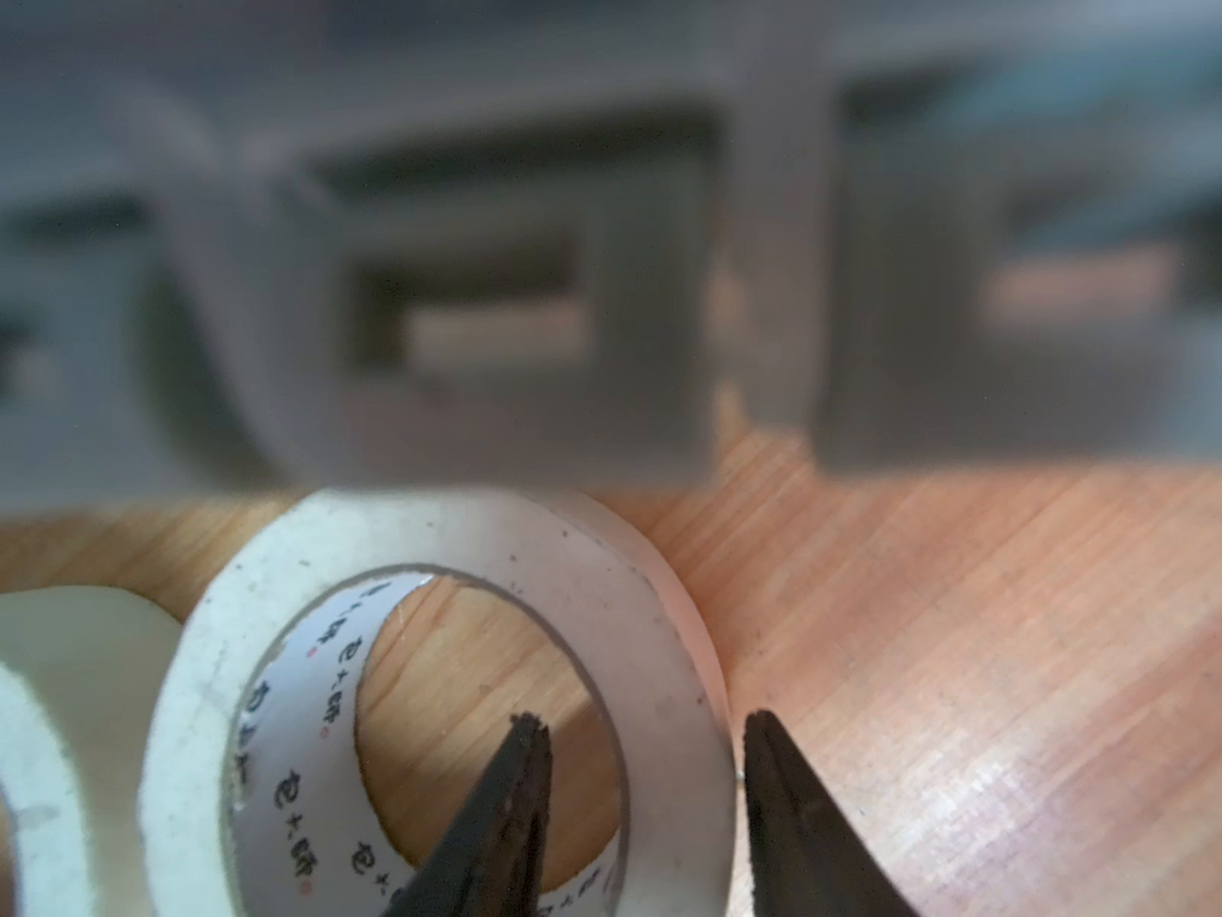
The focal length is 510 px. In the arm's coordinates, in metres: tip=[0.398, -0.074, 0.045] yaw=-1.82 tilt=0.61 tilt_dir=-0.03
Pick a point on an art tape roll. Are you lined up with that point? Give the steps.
Art tape roll: at (434, 531)
Going straight down, the gripper lands at: (647, 740)
Offset right in the image ≈ -0.041 m
Offset up in the image ≈ 0.036 m
Image right, in the arm's axes = (cos(yaw), sin(yaw)) = (cos(-1.82), sin(-1.82)) = (-0.247, -0.969)
Image up, in the arm's axes = (-sin(yaw), cos(yaw)) = (0.969, -0.247)
Move = offset right · image right + offset up · image up = -0.041 · (-0.247, -0.969) + 0.036 · (0.969, -0.247) = (0.045, 0.031) m
Goal = tip + move = (0.398, -0.074) + (0.045, 0.031) = (0.443, -0.043) m
Distance to move = √(0.045² + 0.031²) = 0.055 m
Lined up (within 0.02 m)? 0.055 ≥ 0.02, so no
